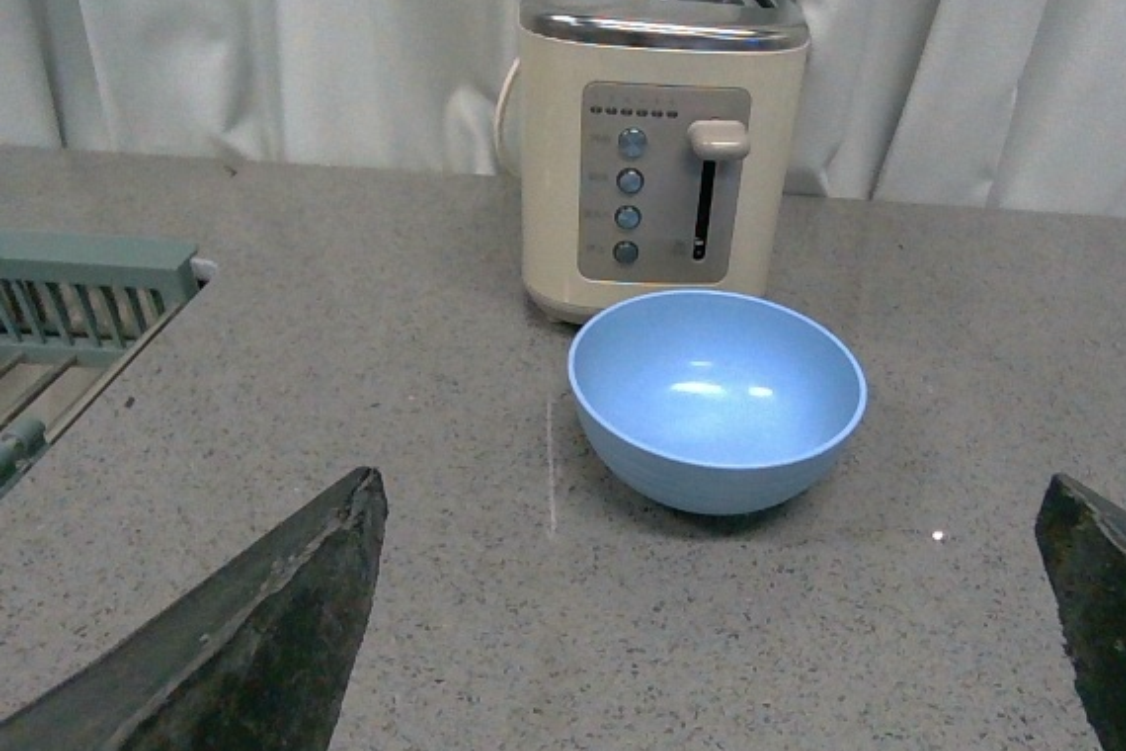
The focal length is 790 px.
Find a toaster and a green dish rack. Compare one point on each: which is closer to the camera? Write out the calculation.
Toaster: at (660, 64), depth ≈ 39.1 cm
Green dish rack: at (85, 299), depth ≈ 55.4 cm
Compare the depths: 39.1 < 55.4
Closer: toaster
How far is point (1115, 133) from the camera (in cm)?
66.1
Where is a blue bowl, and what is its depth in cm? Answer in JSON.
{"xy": [722, 400], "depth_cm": 42.3}
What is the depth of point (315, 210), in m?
0.629
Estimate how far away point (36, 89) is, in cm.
67.3
